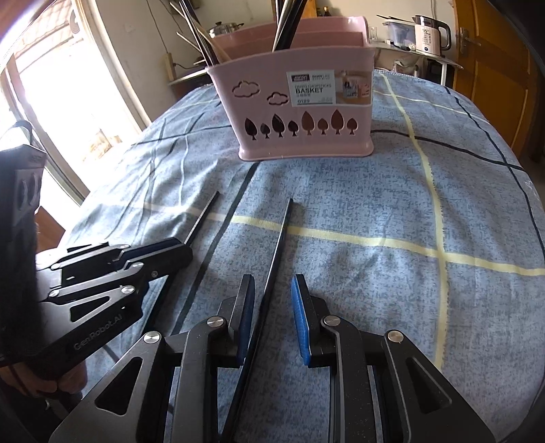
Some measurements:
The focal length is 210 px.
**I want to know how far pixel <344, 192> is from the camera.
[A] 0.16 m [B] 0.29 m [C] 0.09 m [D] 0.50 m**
A

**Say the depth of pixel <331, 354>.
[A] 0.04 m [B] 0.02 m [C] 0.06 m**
C

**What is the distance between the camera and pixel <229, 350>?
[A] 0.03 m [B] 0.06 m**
B

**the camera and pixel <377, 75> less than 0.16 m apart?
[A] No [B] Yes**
A

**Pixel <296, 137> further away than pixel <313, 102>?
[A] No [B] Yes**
B

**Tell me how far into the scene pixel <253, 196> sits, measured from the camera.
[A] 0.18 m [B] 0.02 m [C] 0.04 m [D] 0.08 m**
A

